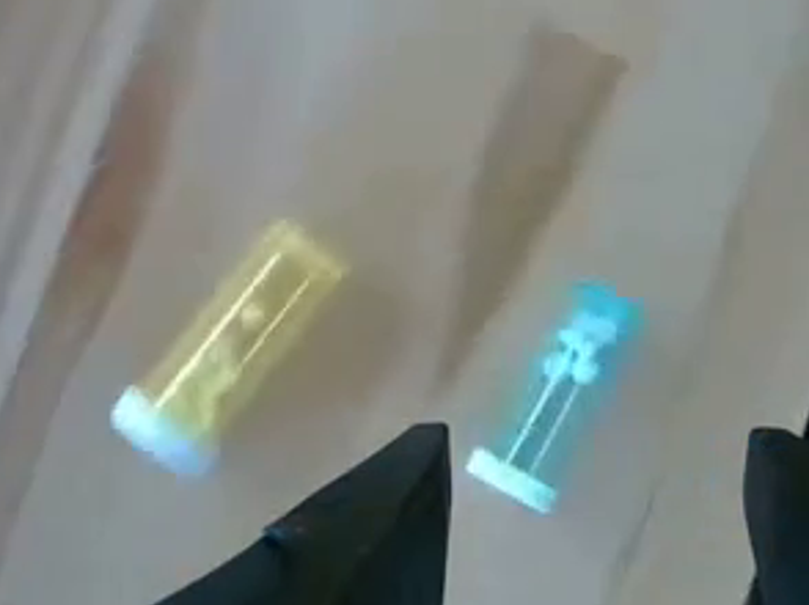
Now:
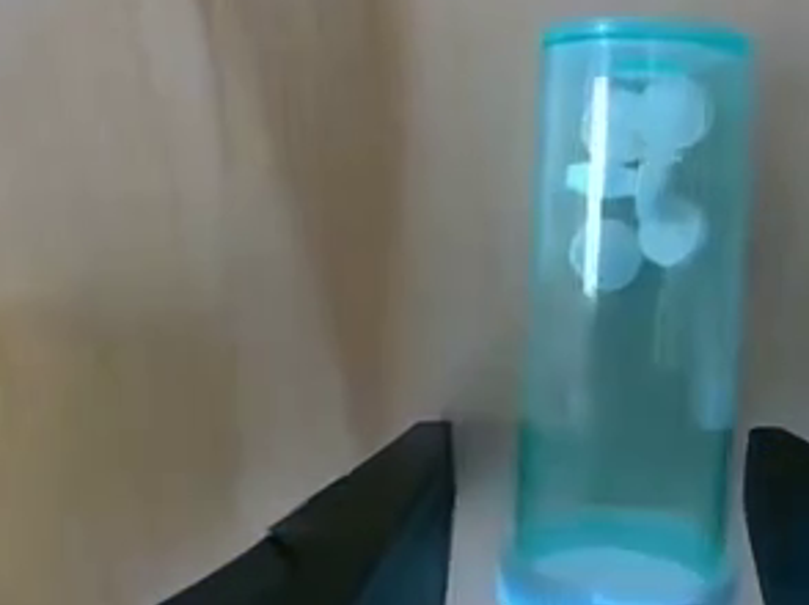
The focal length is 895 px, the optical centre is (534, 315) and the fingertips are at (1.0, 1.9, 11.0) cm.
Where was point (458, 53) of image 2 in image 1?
[551, 267]
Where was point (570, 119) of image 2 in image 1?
[570, 315]
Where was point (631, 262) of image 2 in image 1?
[566, 375]
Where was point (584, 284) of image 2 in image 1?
[547, 376]
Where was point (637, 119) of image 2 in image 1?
[592, 326]
